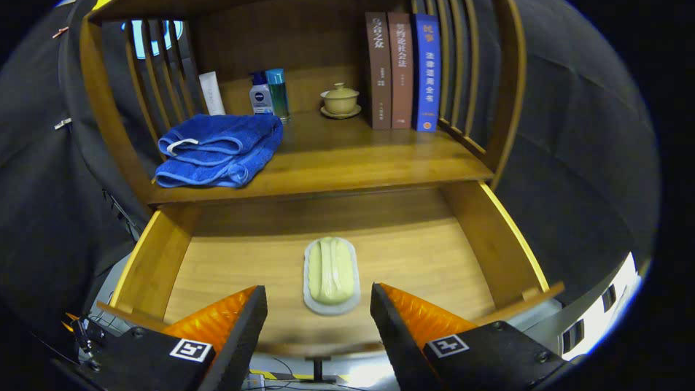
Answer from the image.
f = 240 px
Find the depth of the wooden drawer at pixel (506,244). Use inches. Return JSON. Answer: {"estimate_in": 10}
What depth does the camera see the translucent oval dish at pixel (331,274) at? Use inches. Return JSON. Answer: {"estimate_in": 11}
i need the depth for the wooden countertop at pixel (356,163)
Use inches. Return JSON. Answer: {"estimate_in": 13}
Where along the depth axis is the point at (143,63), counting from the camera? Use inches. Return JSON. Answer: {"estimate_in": 9}
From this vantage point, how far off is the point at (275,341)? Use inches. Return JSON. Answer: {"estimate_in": 9}
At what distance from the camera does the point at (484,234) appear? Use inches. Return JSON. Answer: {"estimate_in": 12}
